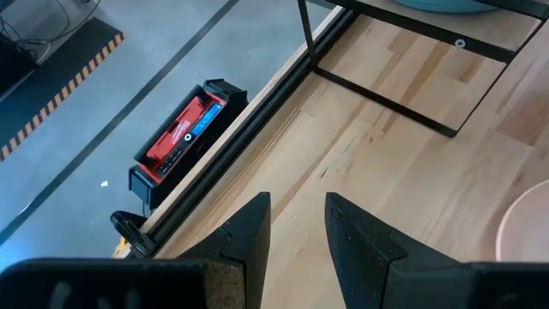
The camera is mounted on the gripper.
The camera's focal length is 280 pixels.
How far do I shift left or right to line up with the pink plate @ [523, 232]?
Right by 23.2 centimeters.
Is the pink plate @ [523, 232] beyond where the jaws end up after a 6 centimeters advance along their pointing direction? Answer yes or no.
Yes.
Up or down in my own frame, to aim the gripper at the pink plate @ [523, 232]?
Down.
